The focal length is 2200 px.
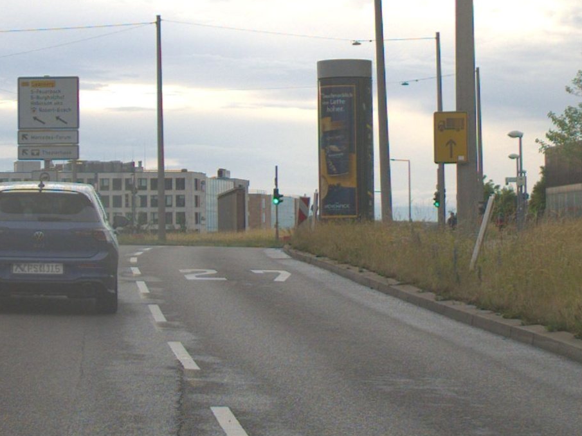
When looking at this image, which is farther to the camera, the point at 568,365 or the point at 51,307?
the point at 51,307

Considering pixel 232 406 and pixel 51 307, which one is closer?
pixel 232 406

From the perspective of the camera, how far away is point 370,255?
118 feet

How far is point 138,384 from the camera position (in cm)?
1509

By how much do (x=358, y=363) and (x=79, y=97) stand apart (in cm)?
5878

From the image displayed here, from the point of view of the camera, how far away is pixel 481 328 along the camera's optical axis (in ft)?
70.4

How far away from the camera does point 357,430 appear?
12.5 m

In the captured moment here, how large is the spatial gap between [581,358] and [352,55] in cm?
3991

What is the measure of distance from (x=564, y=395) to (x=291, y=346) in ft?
14.2

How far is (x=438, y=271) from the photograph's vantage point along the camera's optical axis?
29604 millimetres

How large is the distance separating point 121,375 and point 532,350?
455 cm

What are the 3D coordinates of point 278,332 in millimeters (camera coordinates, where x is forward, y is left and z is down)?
(20295, 117, 1048)

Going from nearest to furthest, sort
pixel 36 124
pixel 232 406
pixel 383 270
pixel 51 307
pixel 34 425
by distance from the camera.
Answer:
pixel 34 425, pixel 232 406, pixel 51 307, pixel 383 270, pixel 36 124

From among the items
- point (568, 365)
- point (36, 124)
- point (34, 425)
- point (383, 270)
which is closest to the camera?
point (34, 425)

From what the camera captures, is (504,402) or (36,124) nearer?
(504,402)

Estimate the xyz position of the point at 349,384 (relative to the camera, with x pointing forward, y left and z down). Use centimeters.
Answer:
(1527, -40, 114)

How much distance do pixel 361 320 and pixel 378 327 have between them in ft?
3.61

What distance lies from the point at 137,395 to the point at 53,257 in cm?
904

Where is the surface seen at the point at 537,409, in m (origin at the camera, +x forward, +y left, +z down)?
(13.89, -1.53, 1.19)

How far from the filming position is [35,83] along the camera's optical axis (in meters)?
74.8

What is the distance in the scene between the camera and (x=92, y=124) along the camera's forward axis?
7531 centimetres

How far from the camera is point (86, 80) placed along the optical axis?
75.3 m

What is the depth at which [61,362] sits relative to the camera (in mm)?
16689
